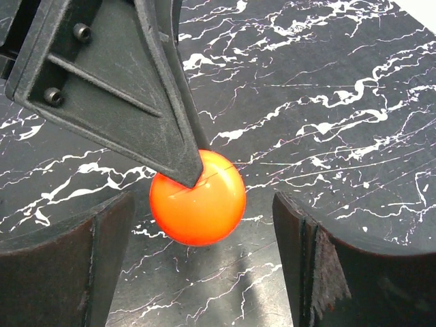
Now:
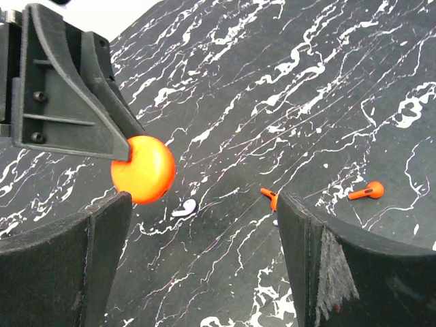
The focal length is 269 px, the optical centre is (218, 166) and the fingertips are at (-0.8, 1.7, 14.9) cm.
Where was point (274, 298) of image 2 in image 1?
out of view
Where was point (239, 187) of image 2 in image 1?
[262, 215]
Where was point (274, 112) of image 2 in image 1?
[323, 142]
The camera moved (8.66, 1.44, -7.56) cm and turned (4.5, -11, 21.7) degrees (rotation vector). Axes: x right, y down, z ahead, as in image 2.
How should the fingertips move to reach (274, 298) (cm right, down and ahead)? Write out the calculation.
Match in image 1: out of view, so can't triangulate
Depth ≈ 25.8 cm
Right of the camera = (x - centre x) * depth / focal length = (274 - 218) * 25.8 / 269 = 5.4 cm
Down from the camera = (y - centre y) * depth / focal length = (298 - 166) * 25.8 / 269 = 12.7 cm
From the fingertips = (right, down, depth) - fingertips = (5.4, 12.7, 25.8) - (-0.8, 1.7, 14.9) = (6.2, 11.0, 10.9) cm
Between the fingers? no
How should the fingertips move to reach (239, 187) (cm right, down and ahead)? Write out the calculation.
Match in image 1: (262, 215)
Lens distortion: small
Corrected for the turn = (262, 215) rotated by (-4.5, 11, -21.7) degrees = (338, 209)
Disparity in x = 338 - 239 = 99 px
Pixels from centre = 338 - 218 = 120 px
Depth = (focal length * move right - pixels from centre * move ahead) / disparity = (269 * 8.66 - 120 * (-7.56)) / 99 = (2329.54 - (-907.2)) / 99 = 3236.74 / 99 = 32.7 cm
Right of the camera = (x - centre x) * depth / focal length = (239 - 218) * 32.7 / 269 = 2.6 cm
Down from the camera = (y - centre y) * depth / focal length = (187 - 166) * 32.7 / 269 = 2.6 cm
From the fingertips = (right, down, depth) - fingertips = (2.6, 2.6, 32.7) - (-0.8, 1.7, 14.9) = (3.4, 0.9, 17.8) cm
Between the fingers? no
